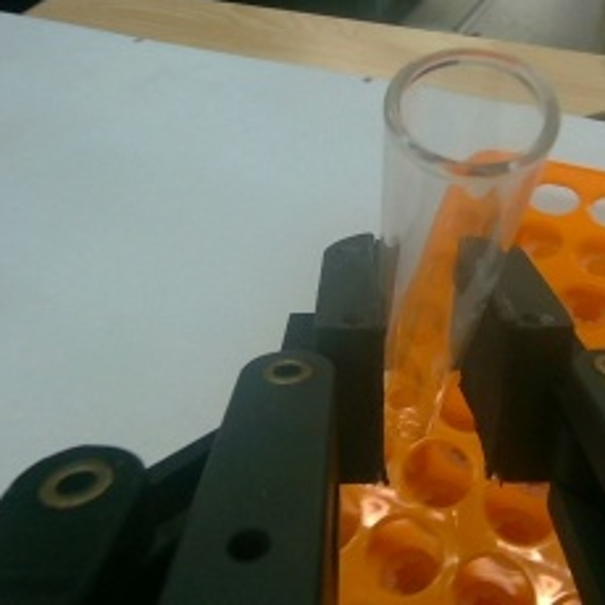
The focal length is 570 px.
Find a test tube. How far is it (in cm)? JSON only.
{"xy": [469, 109], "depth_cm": 7.4}
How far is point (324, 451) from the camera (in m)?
0.06
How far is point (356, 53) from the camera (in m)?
0.42
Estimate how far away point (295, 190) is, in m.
0.30
